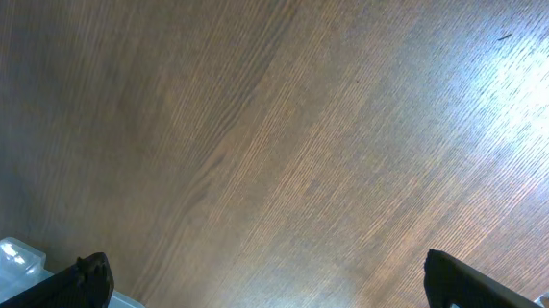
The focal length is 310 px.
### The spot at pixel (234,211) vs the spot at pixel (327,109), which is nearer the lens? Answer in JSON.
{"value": "spot at pixel (327,109)"}

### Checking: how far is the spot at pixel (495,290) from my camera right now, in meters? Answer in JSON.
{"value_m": 0.070}

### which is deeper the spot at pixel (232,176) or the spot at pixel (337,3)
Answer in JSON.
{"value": "spot at pixel (232,176)"}

